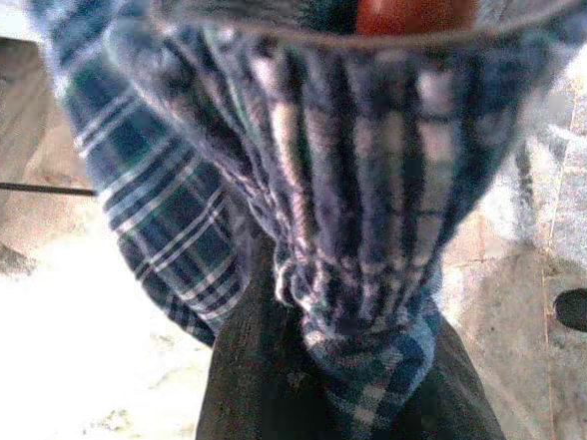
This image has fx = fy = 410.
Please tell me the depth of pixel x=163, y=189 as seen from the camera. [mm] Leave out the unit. 114
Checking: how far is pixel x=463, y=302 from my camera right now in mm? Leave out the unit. 705
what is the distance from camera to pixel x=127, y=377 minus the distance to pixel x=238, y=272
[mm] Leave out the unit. 949
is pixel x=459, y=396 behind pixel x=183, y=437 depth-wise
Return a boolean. false
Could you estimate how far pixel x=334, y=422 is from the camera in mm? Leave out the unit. 61
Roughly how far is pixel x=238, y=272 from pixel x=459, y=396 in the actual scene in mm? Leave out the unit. 70
